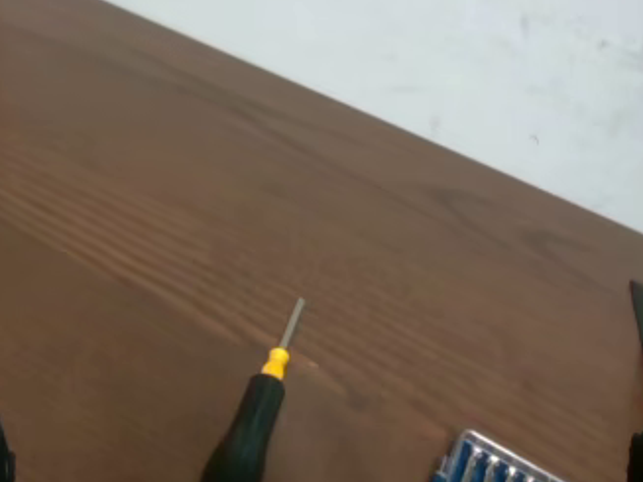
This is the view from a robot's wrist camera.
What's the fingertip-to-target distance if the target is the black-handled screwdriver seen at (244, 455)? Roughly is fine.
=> around 0.18m
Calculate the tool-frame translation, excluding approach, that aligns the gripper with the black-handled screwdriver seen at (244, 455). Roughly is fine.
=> left: 0.03m; down: 0.13m
